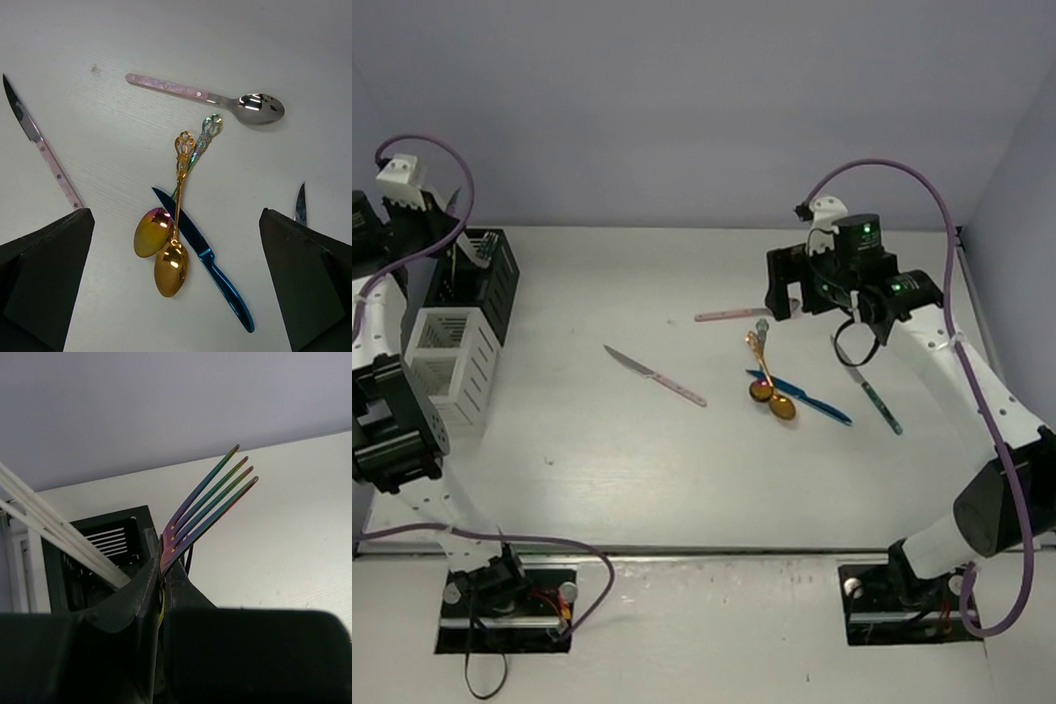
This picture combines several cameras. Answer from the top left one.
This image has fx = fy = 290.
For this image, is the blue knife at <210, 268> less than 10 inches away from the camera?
no
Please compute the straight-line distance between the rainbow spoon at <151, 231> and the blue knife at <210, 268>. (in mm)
around 88 millimetres
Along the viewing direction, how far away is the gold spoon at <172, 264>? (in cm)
around 35.1 centimetres
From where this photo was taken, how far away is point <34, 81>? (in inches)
around 16.2 inches
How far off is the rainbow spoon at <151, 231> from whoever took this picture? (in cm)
around 35.6 centimetres
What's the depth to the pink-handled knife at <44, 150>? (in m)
around 0.398 metres
